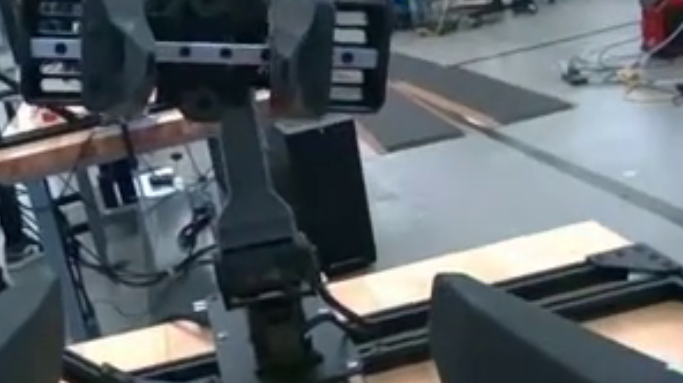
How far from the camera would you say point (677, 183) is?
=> about 313.4 cm
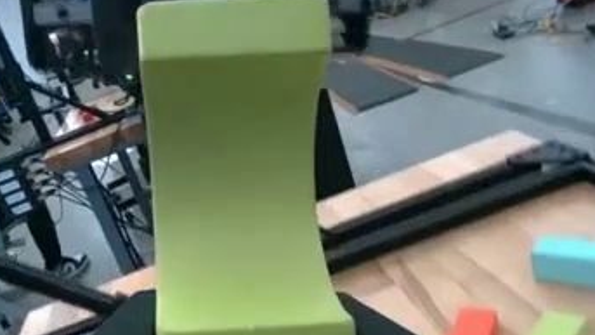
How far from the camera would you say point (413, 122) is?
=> about 342.5 cm
